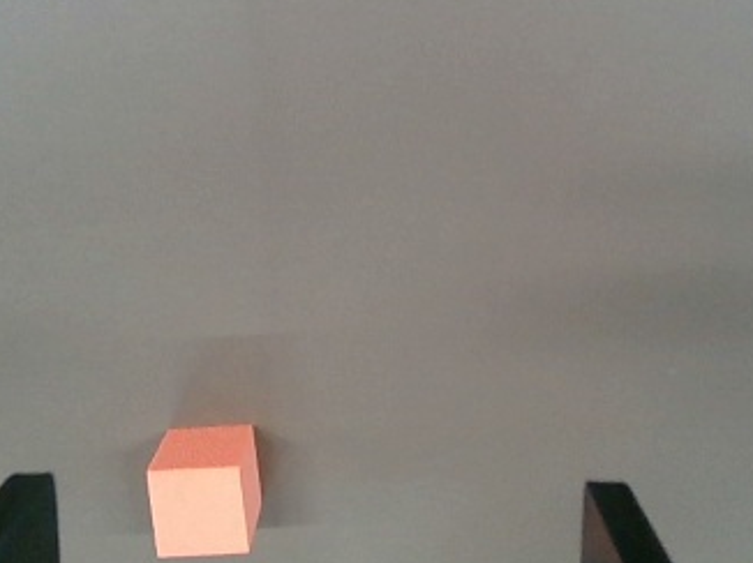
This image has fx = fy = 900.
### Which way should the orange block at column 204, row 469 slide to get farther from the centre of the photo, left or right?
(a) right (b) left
b

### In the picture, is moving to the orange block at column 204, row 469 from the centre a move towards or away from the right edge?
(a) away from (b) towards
a

